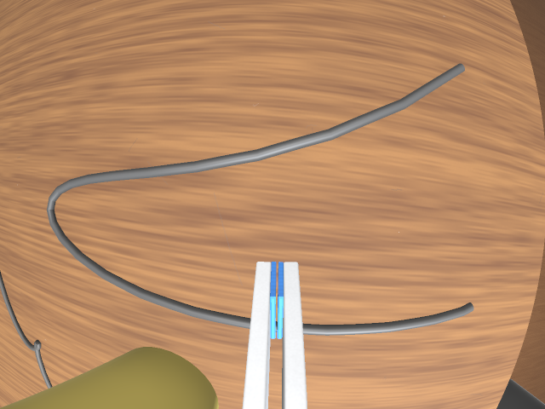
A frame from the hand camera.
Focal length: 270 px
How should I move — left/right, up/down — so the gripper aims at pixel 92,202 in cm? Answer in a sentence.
The horizontal and vertical correction to target pixel 92,202 is 9.6 centimeters left and 1.5 centimeters up.
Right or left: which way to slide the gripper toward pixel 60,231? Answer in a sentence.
The side of the gripper that pixel 60,231 is on is the left.
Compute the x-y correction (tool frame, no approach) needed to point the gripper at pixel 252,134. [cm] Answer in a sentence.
In the plane normal to the approach direction, the tool must move to align with pixel 252,134 by 1.1 centimeters left and 4.3 centimeters up.
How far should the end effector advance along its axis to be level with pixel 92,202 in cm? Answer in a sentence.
The approach depth from the fingertips to pixel 92,202 is about 3.4 centimeters.
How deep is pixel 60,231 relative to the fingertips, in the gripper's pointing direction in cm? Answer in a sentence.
The fingertips would come level with pixel 60,231 after a forward move of 2.4 centimeters.
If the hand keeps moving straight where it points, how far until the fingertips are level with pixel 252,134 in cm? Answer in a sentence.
Projected onto the approach axis, the distance from the fingertips to pixel 252,134 comes to 4.6 centimeters.
